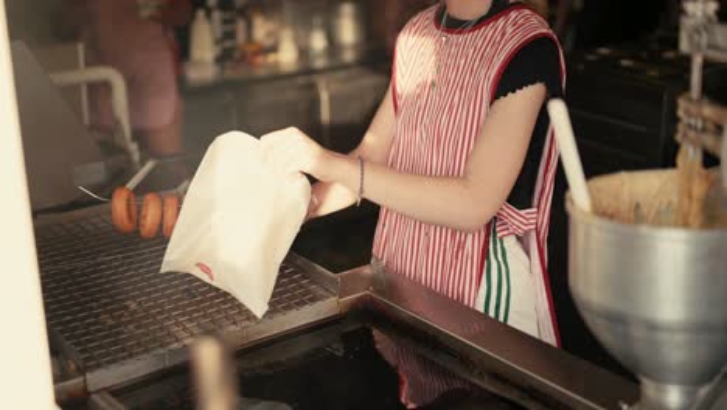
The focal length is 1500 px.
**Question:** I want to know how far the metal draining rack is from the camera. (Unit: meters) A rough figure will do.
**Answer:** 2.4 metres

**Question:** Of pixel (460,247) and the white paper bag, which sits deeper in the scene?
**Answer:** pixel (460,247)

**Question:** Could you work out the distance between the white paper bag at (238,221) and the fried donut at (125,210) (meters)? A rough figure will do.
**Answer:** 0.3 metres

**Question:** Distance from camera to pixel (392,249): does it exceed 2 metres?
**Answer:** yes

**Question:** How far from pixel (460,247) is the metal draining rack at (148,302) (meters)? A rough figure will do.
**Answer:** 0.6 metres

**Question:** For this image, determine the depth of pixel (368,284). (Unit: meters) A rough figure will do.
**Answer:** 2.4 metres

